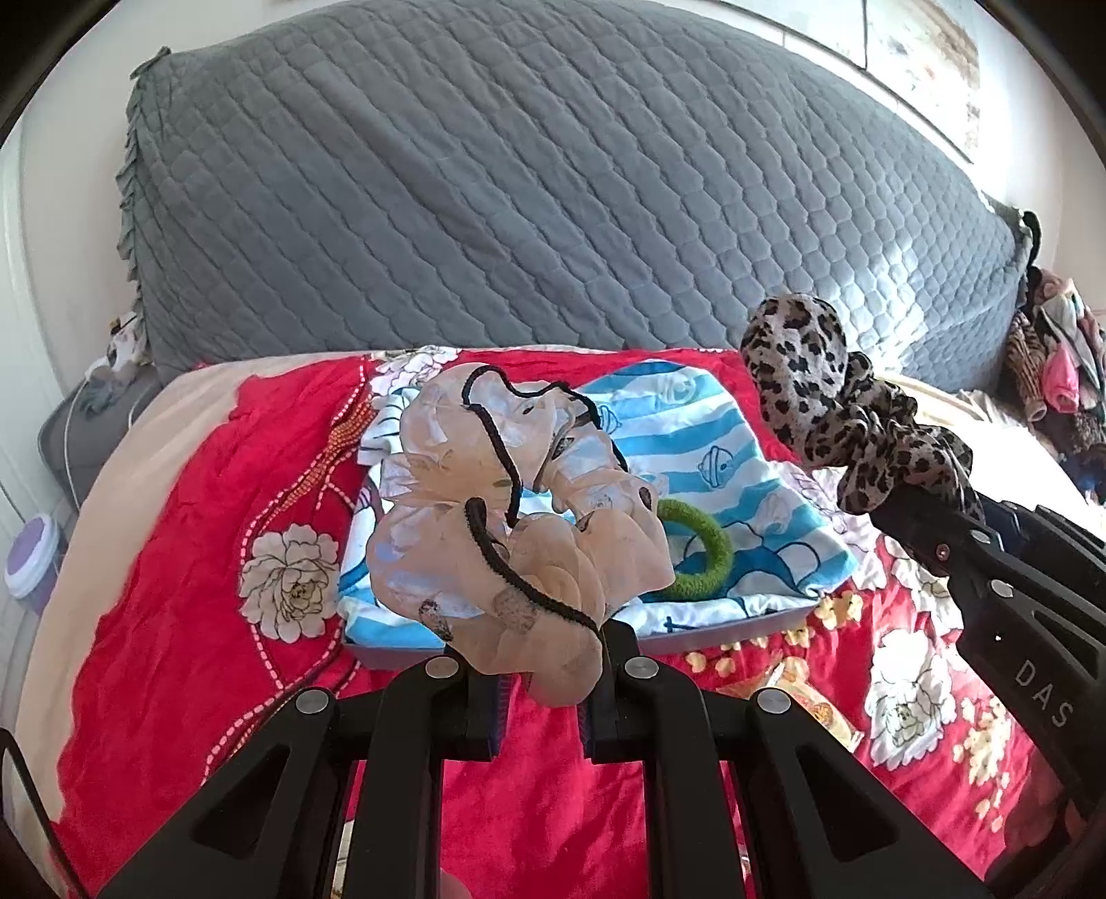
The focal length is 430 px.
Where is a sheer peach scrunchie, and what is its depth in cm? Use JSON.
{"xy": [524, 591], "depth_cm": 7.9}
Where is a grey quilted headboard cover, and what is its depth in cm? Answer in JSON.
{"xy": [366, 173], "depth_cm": 41.0}
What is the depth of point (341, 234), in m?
0.451
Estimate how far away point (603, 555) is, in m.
0.098
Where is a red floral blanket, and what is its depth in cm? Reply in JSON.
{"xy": [581, 825], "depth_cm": 16.8}
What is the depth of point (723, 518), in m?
0.320
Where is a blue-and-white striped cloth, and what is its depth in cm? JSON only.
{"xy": [677, 426], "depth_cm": 36.9}
